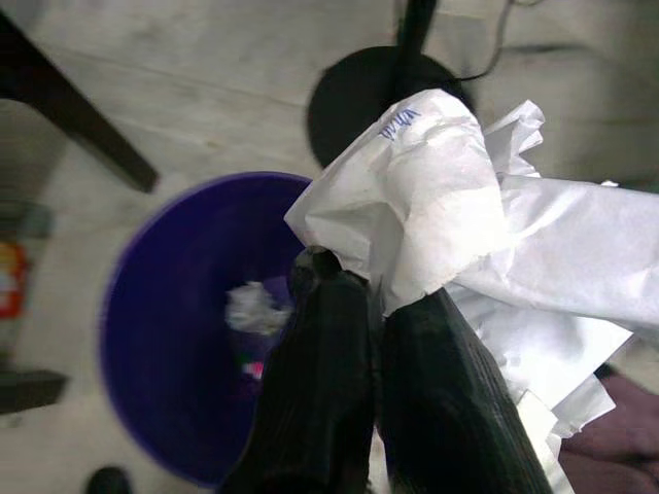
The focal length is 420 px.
- what depth is the spot at pixel 523,282 at
Tell me briefly.
- Approximately 8 centimeters.
- How far away from the viewer does the spot at pixel 581,232 sit? Tell me briefly.
- About 8 centimeters from the camera.
- Report the depth value at the spot at pixel 115,350. Tell me briefly.
- Roughly 34 centimeters from the viewpoint.
- The spot at pixel 545,234 and the spot at pixel 420,116: distance? Tell me briefly.
- 3 centimeters or so.
- i need the depth for the spot at pixel 545,234
Answer in a sentence.
- It's 8 centimeters away.
- Checking: how far is the spot at pixel 596,302 from my camera right now? Tell me briefly.
- Around 8 centimeters.
- camera to the spot at pixel 420,116 distance pls
Tell me briefly.
- Depth: 8 centimeters.
- distance camera the spot at pixel 479,168
Answer in a sentence.
- The spot at pixel 479,168 sits about 8 centimeters away.
